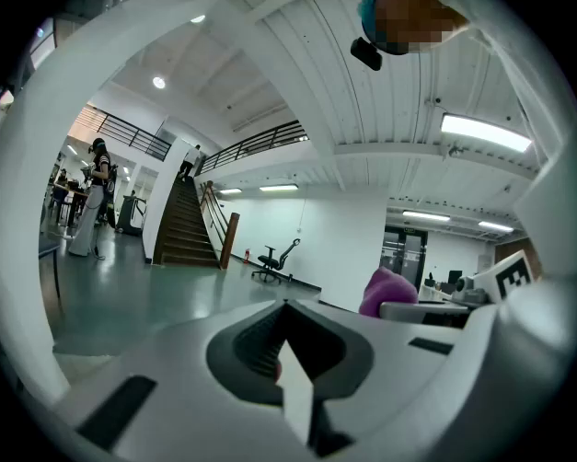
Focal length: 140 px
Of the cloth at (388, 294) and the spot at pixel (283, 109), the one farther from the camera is the spot at pixel (283, 109).
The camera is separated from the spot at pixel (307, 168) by 2.90 metres.
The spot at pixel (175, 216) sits 2.81 metres from the camera.
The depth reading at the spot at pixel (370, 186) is 2.81 metres.
